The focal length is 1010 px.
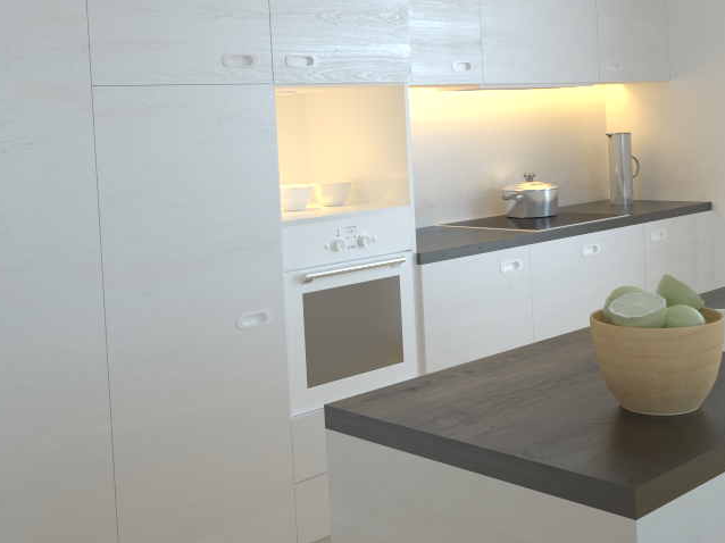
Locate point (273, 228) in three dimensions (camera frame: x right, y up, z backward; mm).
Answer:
(-274, 132, -3102)

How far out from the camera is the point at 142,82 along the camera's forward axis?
2.76 m

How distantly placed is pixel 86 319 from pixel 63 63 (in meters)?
0.68

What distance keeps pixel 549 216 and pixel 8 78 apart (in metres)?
2.66

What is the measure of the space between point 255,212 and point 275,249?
0.14 metres

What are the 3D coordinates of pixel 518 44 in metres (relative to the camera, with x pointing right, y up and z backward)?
(0.65, 0.94, -4.12)

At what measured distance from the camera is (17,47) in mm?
2522

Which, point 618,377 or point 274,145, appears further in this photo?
point 274,145

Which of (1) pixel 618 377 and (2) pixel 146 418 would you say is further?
(2) pixel 146 418

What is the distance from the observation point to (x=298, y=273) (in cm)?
321

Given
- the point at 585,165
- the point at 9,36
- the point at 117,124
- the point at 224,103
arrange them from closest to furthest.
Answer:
the point at 9,36 → the point at 117,124 → the point at 224,103 → the point at 585,165

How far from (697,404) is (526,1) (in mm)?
2912

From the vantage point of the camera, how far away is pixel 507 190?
4.51 m

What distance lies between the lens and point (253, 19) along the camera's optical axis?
9.81 ft

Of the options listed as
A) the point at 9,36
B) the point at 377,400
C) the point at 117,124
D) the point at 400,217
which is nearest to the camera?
the point at 377,400

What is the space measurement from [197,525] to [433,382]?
144 cm

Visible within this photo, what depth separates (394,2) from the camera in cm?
337

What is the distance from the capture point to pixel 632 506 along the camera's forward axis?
50.2 inches

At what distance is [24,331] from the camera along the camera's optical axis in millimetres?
2611

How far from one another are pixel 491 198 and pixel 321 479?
71.8 inches

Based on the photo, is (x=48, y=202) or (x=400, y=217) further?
(x=400, y=217)

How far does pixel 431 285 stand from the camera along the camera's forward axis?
3.58 meters

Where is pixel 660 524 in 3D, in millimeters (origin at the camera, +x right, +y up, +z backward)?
(378, -318, -1310)
